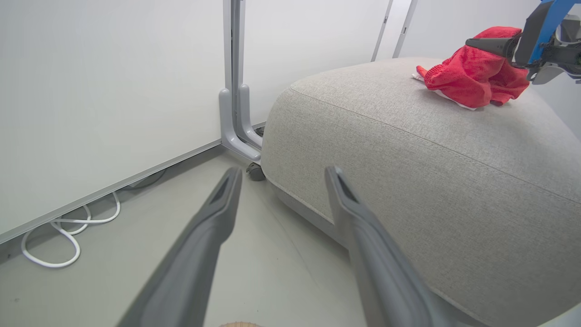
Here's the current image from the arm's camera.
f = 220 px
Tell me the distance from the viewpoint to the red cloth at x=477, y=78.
Approximately 33.9cm.
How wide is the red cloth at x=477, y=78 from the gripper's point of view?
I'd put it at 8.8cm.
